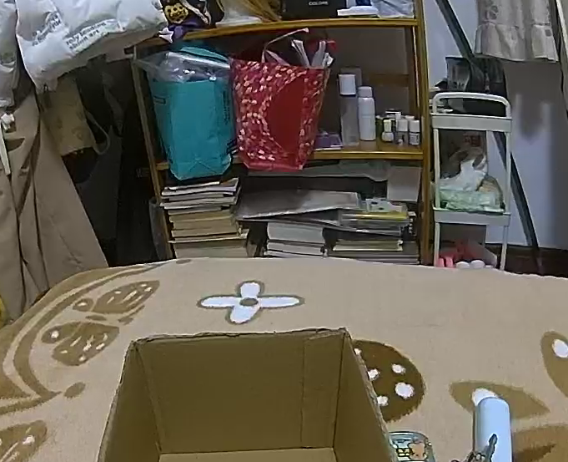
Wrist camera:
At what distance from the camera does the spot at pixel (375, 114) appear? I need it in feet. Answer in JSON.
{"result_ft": 4.4}
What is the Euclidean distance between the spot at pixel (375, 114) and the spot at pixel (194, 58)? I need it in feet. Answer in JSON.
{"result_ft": 1.6}
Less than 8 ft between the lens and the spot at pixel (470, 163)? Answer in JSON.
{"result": true}
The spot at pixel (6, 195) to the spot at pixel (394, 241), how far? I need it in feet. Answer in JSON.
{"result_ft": 3.2}
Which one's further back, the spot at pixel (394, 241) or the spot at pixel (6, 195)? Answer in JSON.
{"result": "spot at pixel (394, 241)"}
